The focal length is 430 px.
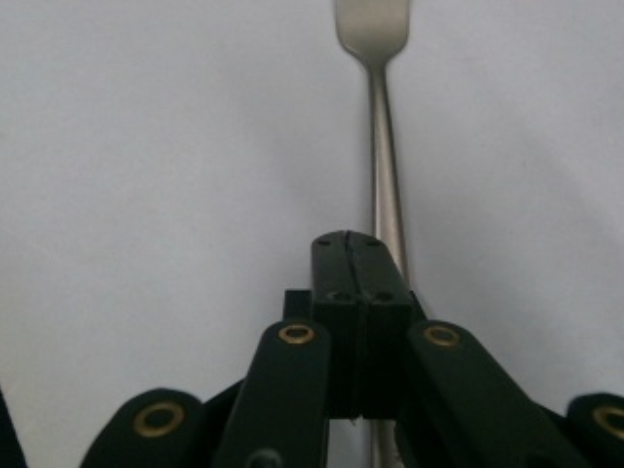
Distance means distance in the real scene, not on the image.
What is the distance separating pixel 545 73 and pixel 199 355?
5.15 inches

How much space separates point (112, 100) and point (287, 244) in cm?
7.0

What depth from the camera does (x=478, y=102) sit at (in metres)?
0.128

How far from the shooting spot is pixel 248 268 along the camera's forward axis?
0.111 m

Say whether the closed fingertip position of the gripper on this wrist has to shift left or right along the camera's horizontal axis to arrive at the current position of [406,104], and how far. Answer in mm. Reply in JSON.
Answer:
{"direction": "right", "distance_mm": 22}

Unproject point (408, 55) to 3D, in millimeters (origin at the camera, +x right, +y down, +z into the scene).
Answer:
(30, -56, 133)

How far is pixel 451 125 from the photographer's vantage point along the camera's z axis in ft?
0.412

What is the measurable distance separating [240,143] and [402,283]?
0.068m

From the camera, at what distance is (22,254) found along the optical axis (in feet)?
0.364

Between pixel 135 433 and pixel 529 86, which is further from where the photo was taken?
pixel 529 86

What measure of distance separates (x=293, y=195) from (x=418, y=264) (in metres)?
0.038

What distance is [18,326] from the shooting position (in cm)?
10.5

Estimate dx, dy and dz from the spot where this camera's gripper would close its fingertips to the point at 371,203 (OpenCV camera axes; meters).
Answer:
(0.010, -0.015, 0.005)

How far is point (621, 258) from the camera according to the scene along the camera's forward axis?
11.4 cm

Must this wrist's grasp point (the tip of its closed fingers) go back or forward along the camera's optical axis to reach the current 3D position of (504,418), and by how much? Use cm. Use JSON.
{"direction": "back", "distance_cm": 6.2}

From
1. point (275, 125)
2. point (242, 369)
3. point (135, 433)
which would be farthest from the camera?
point (275, 125)

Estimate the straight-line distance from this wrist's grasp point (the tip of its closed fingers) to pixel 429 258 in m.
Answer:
0.025

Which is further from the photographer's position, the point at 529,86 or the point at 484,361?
the point at 529,86

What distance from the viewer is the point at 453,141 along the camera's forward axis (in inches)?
4.88

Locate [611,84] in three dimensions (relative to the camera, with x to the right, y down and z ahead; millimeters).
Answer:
(91, -46, 131)

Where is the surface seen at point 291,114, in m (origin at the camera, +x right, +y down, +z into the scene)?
(-0.006, -0.036, 0.125)

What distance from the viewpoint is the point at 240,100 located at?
0.416ft

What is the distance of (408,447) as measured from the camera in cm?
6.8

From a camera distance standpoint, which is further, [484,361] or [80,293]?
[80,293]

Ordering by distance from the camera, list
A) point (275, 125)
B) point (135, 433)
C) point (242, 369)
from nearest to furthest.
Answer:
point (135, 433) < point (242, 369) < point (275, 125)

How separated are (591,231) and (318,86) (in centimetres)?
8.7

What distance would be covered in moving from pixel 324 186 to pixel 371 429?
0.064 m
